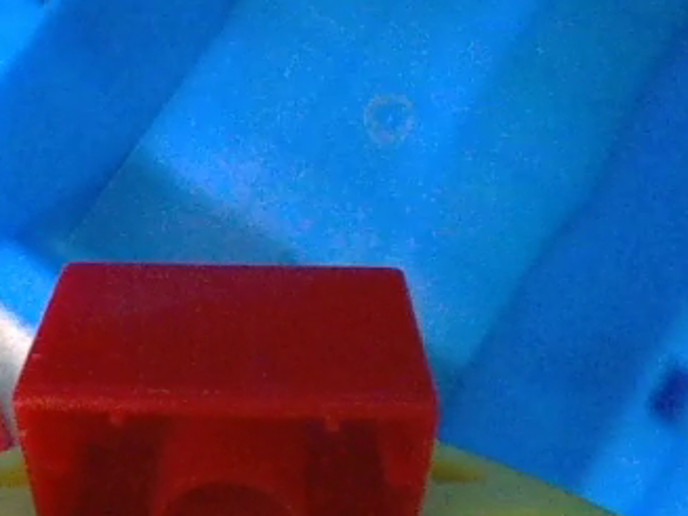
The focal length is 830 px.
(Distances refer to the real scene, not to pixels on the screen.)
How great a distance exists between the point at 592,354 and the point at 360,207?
0.101 m

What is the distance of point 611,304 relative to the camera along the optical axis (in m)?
0.192

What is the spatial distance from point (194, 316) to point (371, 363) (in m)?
0.016

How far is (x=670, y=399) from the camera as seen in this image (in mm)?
158

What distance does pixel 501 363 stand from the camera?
0.776ft

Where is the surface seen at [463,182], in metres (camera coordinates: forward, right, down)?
(0.271, 0.038, -0.025)

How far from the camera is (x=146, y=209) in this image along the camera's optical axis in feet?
0.850

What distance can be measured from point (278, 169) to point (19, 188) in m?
0.093

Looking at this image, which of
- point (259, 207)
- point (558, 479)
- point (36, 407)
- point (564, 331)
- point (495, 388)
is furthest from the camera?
point (259, 207)

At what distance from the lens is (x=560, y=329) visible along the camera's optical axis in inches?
8.34

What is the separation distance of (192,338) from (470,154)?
21.3 centimetres

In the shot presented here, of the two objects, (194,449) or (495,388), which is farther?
(495,388)

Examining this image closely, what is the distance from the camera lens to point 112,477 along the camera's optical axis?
6.7 centimetres

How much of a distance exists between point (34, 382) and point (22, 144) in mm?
129

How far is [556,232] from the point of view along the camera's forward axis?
0.892 ft

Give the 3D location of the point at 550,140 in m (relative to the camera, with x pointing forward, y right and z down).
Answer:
(0.275, 0.066, -0.039)

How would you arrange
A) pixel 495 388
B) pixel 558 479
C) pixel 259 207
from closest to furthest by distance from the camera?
pixel 558 479, pixel 495 388, pixel 259 207

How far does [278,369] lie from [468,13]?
0.763ft

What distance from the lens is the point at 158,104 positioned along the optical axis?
255 millimetres

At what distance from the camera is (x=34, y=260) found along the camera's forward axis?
20.5 centimetres

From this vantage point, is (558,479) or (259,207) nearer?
(558,479)

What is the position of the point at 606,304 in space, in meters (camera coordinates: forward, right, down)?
(0.195, 0.058, 0.010)

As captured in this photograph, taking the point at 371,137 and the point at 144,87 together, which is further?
the point at 371,137
